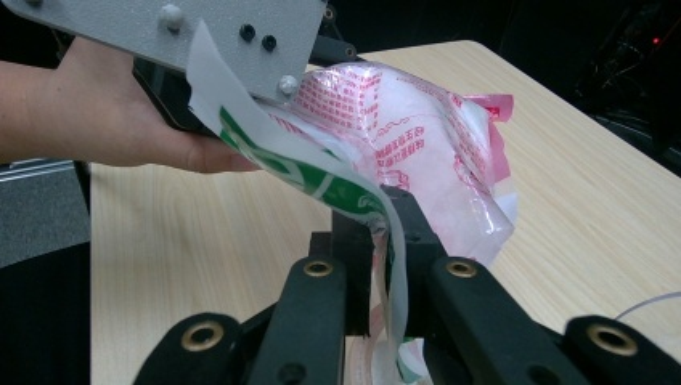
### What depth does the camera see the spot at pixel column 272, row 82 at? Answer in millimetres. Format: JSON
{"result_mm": 130}

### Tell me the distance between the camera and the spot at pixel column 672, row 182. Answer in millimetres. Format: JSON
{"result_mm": 400}

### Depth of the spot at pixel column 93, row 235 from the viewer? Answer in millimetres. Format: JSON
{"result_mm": 289}

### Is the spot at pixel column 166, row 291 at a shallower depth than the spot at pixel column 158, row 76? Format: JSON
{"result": false}

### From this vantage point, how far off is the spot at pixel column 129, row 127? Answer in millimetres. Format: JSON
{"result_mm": 157}

